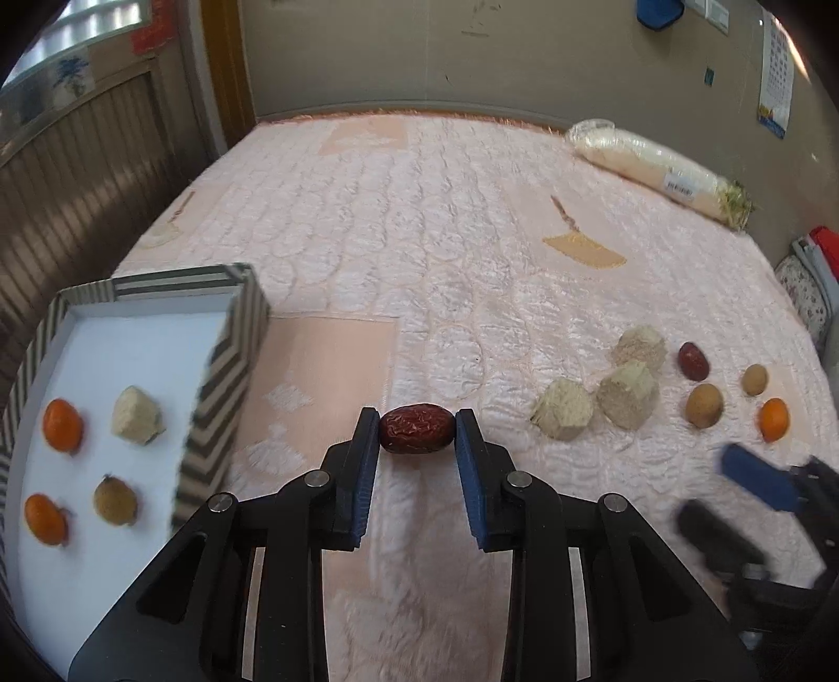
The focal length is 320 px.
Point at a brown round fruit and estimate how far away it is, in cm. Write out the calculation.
Pixel: (412, 429)
Edges: (417, 404), (417, 453)
Apparent span = 453 - 404 = 49 px
Actual span ≈ 1.8 cm
Distance = focal length · actual span / apparent span = 320 · 1.8 / 49 = 11.8 cm
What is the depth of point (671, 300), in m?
0.192
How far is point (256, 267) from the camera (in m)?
0.196
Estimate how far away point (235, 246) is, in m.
0.213
